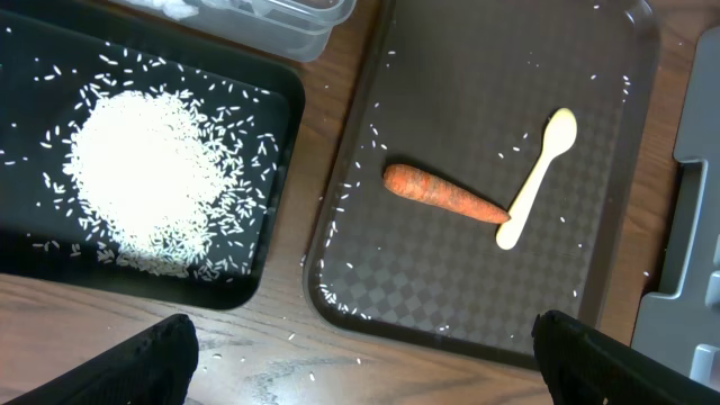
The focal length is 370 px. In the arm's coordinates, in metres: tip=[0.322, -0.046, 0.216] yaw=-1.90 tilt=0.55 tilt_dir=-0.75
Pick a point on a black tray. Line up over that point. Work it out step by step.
Black tray: pixel (63, 28)
Where the gripper would land: (296, 252)
Gap right in the image ≈ -0.179 m
Gap up in the image ≈ 0.171 m
Image right, in the arm's axes = (cos(yaw), sin(yaw)) = (cos(-1.90), sin(-1.90)) = (-0.323, -0.946)
Image up, in the arm's axes = (-sin(yaw), cos(yaw)) = (0.946, -0.323)
Move = gap right * image right + gap up * image up = -0.179 * (-0.323, -0.946) + 0.171 * (0.946, -0.323) = (0.220, 0.114) m
Target = tip + move = (0.322, -0.046) + (0.220, 0.114) = (0.542, 0.068) m
Length of the move = sqrt(0.220^2 + 0.114^2) = 0.248 m
Already lined up (within 0.02 m)? 0.248 >= 0.02, so no
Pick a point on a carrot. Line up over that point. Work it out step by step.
Carrot: pixel (411, 183)
Where the gripper would land: (296, 252)
Gap right in the image ≈ 0.092 m
Gap up in the image ≈ 0.060 m
Image right, in the arm's axes = (cos(yaw), sin(yaw)) = (cos(-1.90), sin(-1.90)) = (-0.323, -0.946)
Image up, in the arm's axes = (-sin(yaw), cos(yaw)) = (0.946, -0.323)
Move = gap right * image right + gap up * image up = 0.092 * (-0.323, -0.946) + 0.060 * (0.946, -0.323) = (0.027, -0.106) m
Target = tip + move = (0.322, -0.046) + (0.027, -0.106) = (0.349, -0.152) m
Length of the move = sqrt(0.027^2 + (-0.106)^2) = 0.109 m
Already lined up (within 0.02 m)? 0.109 >= 0.02, so no
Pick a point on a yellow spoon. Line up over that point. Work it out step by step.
Yellow spoon: pixel (560, 131)
Where the gripper would land: (296, 252)
Gap right in the image ≈ 0.262 m
Gap up in the image ≈ 0.121 m
Image right, in the arm's axes = (cos(yaw), sin(yaw)) = (cos(-1.90), sin(-1.90)) = (-0.323, -0.946)
Image up, in the arm's axes = (-sin(yaw), cos(yaw)) = (0.946, -0.323)
Move = gap right * image right + gap up * image up = 0.262 * (-0.323, -0.946) + 0.121 * (0.946, -0.323) = (0.030, -0.287) m
Target = tip + move = (0.322, -0.046) + (0.030, -0.287) = (0.352, -0.333) m
Length of the move = sqrt(0.030^2 + (-0.287)^2) = 0.289 m
Already lined up (within 0.02 m)? 0.289 >= 0.02, so no
